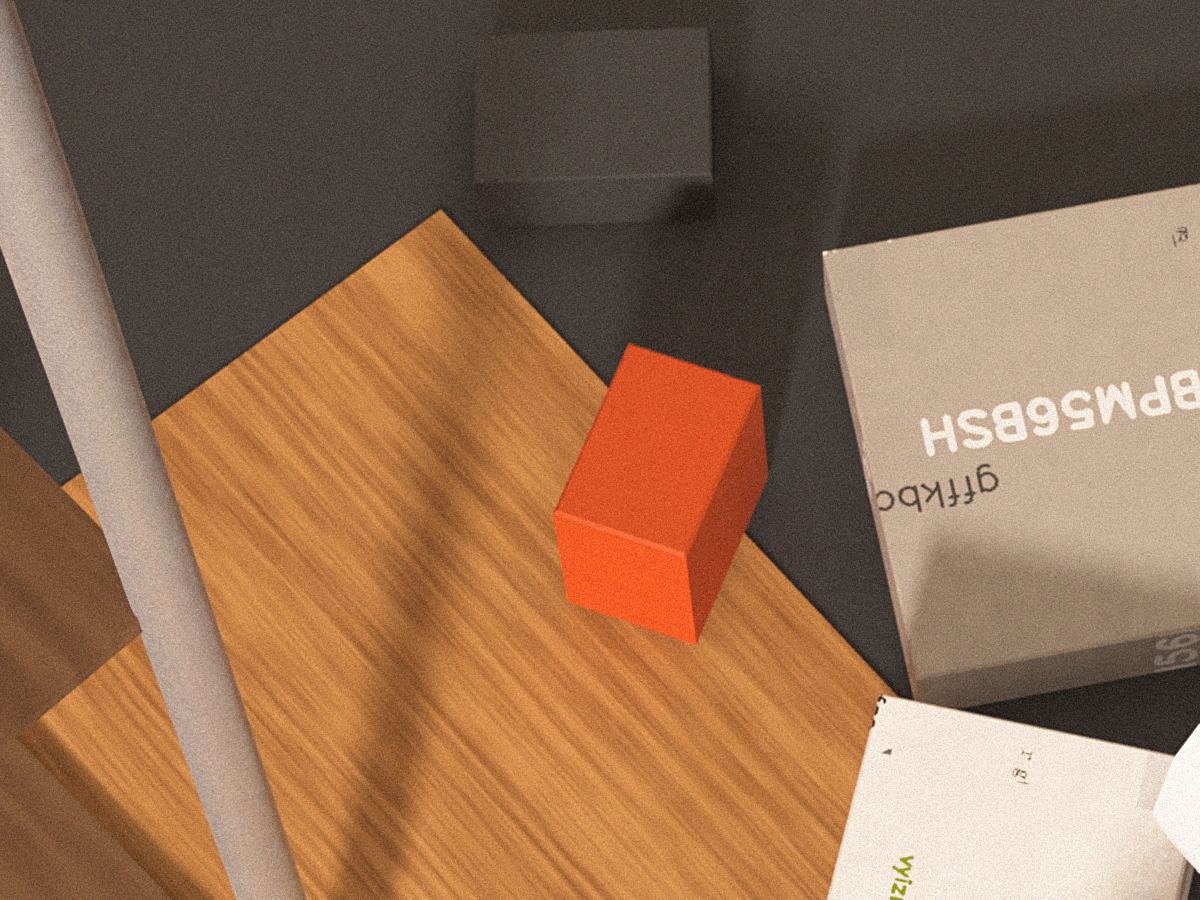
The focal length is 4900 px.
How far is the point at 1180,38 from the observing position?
4.856ft

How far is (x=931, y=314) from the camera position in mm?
1413

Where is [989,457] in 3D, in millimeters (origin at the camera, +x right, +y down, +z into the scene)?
(110, 2, 1391)

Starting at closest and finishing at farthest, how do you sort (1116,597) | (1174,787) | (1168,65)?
(1174,787)
(1116,597)
(1168,65)

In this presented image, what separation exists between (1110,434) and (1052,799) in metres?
0.13

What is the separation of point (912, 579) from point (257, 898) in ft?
0.82

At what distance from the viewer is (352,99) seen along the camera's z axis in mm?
1490

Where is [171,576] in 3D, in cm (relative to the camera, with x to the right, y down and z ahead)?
(-9.2, 2.7, 104.9)

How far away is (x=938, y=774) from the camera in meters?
1.31

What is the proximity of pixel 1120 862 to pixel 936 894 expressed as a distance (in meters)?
0.05

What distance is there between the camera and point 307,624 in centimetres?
141.0

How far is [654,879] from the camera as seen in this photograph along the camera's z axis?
1.37 m

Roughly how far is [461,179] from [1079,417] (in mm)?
208

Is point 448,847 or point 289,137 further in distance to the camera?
point 289,137

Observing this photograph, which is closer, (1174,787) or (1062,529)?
(1174,787)

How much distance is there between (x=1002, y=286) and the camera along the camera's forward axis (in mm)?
1416

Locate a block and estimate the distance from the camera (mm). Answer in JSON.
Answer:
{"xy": [662, 493], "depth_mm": 1355}

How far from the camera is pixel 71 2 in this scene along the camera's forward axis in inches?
59.55
